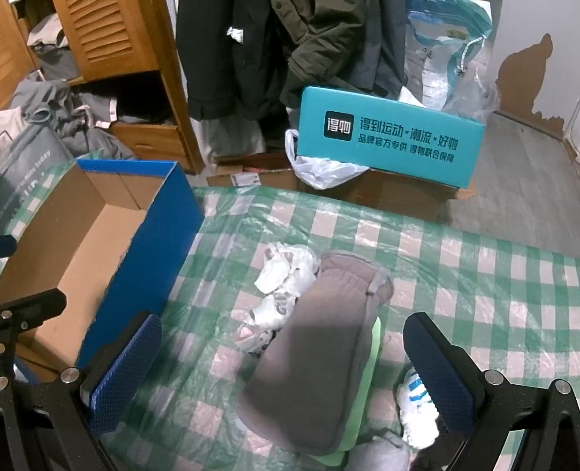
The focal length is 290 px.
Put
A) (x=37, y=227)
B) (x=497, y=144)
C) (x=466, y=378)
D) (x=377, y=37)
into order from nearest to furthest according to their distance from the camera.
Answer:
(x=466, y=378) → (x=37, y=227) → (x=377, y=37) → (x=497, y=144)

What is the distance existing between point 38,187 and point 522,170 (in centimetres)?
170.9

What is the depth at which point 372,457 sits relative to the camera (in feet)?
0.65

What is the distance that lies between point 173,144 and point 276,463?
91.3cm

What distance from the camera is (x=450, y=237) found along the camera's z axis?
351 mm

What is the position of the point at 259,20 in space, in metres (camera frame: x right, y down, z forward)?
(-0.056, -0.407, 0.436)

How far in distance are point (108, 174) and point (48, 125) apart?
418 mm

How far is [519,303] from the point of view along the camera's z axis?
0.30 m

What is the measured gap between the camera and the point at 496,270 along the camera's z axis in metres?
0.33

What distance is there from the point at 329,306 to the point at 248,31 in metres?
0.53

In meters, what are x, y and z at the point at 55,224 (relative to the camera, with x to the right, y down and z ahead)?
(-0.365, -0.017, 0.343)

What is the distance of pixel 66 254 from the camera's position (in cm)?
37.1

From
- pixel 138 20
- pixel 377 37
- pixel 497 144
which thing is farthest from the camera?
pixel 497 144

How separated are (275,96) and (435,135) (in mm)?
334

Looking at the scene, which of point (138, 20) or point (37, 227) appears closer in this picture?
point (37, 227)

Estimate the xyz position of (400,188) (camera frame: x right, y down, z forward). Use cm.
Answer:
(22.5, -9.4, 55.1)

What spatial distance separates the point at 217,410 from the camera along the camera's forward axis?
0.849ft

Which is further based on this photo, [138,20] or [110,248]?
[138,20]

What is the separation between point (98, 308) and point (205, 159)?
68.0cm

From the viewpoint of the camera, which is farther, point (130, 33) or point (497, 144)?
point (497, 144)

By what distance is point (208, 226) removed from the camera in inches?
15.71

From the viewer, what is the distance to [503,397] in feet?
0.17

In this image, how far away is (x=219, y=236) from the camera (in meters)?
0.38
